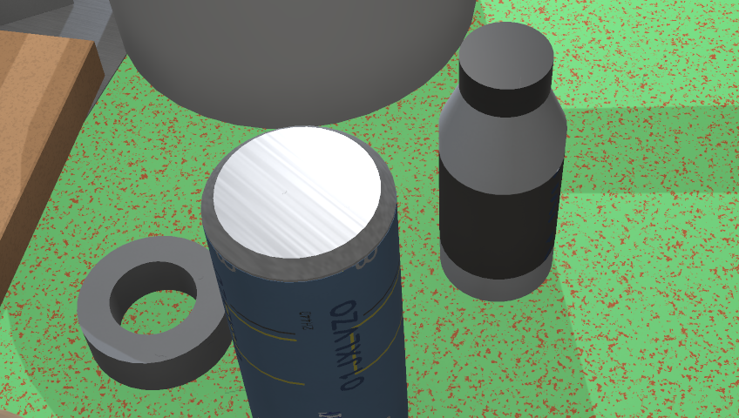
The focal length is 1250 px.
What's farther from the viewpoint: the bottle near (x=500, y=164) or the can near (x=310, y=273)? The bottle.
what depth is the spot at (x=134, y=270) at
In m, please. 0.47 m.
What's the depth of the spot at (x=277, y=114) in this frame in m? 0.52 m.
